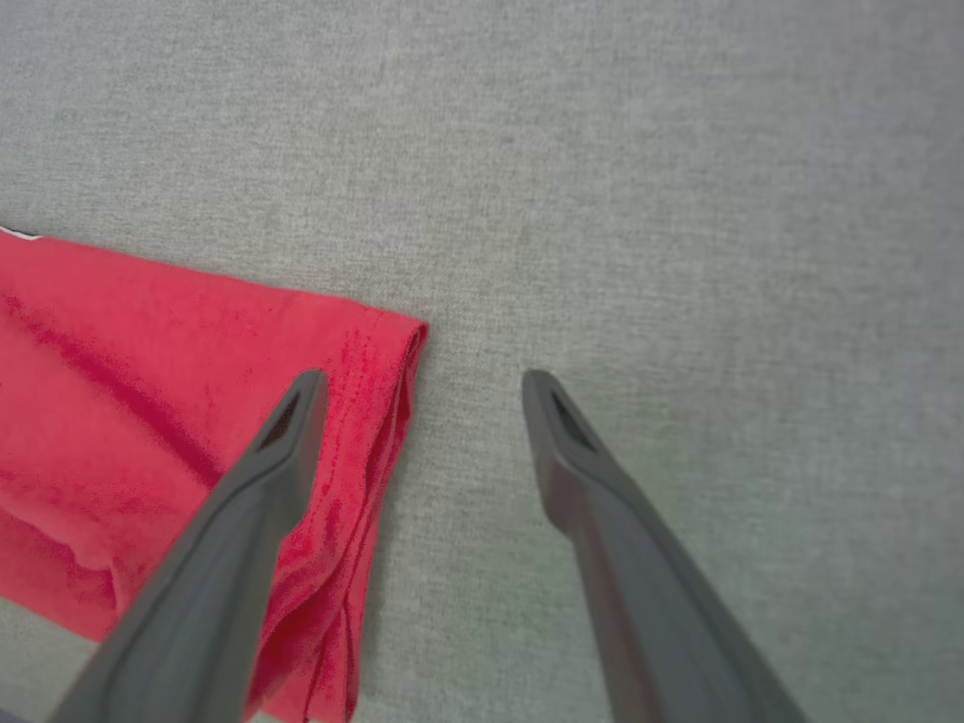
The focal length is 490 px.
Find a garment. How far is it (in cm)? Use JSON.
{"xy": [33, 380], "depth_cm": 17.3}
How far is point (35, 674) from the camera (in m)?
0.175
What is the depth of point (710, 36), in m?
0.149
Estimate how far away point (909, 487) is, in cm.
12.0
